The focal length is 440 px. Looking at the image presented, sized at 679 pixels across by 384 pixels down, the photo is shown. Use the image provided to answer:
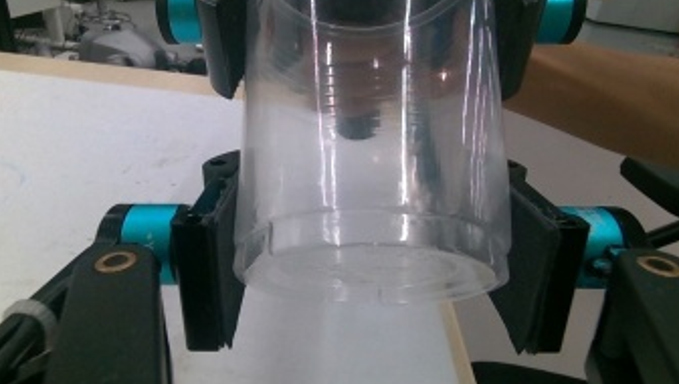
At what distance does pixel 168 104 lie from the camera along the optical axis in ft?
1.55

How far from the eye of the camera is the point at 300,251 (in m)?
0.08

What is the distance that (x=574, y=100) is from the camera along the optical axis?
29.4 cm

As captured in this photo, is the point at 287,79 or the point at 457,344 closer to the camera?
the point at 287,79

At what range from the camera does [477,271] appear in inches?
3.23

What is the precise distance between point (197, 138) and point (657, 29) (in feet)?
17.98

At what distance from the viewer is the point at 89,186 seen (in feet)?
1.07

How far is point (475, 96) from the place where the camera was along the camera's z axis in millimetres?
83

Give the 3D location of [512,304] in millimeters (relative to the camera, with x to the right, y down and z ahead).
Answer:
(35, 23, 92)

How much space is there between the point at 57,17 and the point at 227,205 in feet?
9.33

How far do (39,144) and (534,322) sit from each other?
1.361ft

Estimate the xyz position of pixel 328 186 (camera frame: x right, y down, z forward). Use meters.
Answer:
(-0.002, -0.001, 0.076)

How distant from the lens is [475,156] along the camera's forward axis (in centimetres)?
8.1

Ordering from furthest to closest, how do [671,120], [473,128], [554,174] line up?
[554,174] > [671,120] > [473,128]

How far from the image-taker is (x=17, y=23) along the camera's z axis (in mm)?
2251

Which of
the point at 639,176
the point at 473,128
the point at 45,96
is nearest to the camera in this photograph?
the point at 473,128

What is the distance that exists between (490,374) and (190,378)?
315mm

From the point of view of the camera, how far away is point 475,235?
0.08 metres

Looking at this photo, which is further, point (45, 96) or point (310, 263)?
point (45, 96)

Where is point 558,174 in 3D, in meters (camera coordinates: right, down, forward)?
(0.912, -0.073, 1.866)

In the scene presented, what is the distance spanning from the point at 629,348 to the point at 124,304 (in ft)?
0.25

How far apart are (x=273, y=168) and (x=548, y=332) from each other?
0.196ft

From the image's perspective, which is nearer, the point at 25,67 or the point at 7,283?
the point at 7,283
